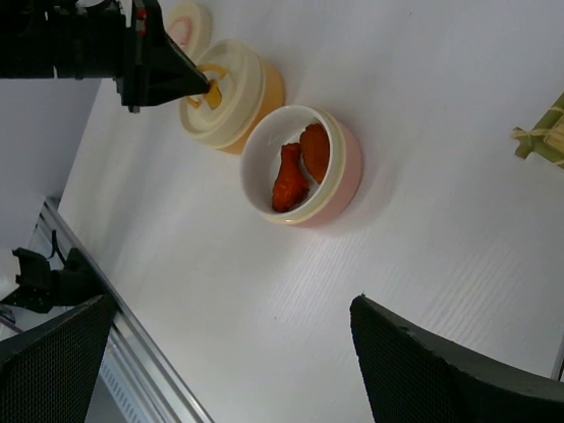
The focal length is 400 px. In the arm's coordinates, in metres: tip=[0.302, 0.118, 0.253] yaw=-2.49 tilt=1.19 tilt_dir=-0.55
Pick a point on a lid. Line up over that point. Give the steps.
Lid: pixel (214, 116)
Spot straight below the gripper: (425, 312)
Gap right in the picture ~ -0.185 m
Gap up in the picture ~ 0.211 m
Picture right, in the arm's axes = (cos(yaw), sin(yaw)) = (cos(-2.49), sin(-2.49)) = (-0.795, -0.606)
Picture up, in the arm's axes = (-sin(yaw), cos(yaw)) = (0.606, -0.795)
Move = gap right * picture right + gap up * picture up = -0.185 * (-0.795, -0.606) + 0.211 * (0.606, -0.795) = (0.275, -0.056) m
New position = tip + move = (0.302, 0.118) + (0.275, -0.056) = (0.577, 0.062) m
Length of the move = sqrt(0.275**2 + (-0.056)**2) = 0.281 m
Lined up already (within 0.02 m)? 0.281 >= 0.02, so no
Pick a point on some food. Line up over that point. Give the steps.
Food: pixel (291, 186)
Spot straight below the gripper: (425, 312)
Gap right in the picture ~ -0.103 m
Gap up in the picture ~ 0.120 m
Picture right, in the arm's axes = (cos(yaw), sin(yaw)) = (cos(-2.49), sin(-2.49)) = (-0.795, -0.606)
Picture up, in the arm's axes = (-sin(yaw), cos(yaw)) = (0.606, -0.795)
Move = gap right * picture right + gap up * picture up = -0.103 * (-0.795, -0.606) + 0.120 * (0.606, -0.795) = (0.155, -0.033) m
New position = tip + move = (0.302, 0.118) + (0.155, -0.033) = (0.457, 0.085) m
Length of the move = sqrt(0.155**2 + (-0.033)**2) = 0.158 m
Lined up already (within 0.02 m)? 0.158 >= 0.02, so no
